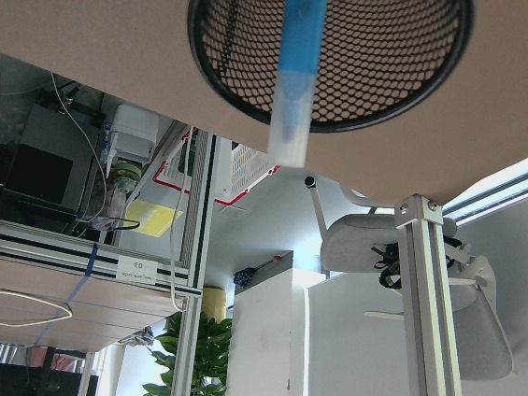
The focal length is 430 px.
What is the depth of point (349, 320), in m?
2.432
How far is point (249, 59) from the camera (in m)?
0.179
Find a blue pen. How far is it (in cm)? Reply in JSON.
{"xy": [305, 16], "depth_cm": 16.4}
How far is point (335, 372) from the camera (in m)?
2.409
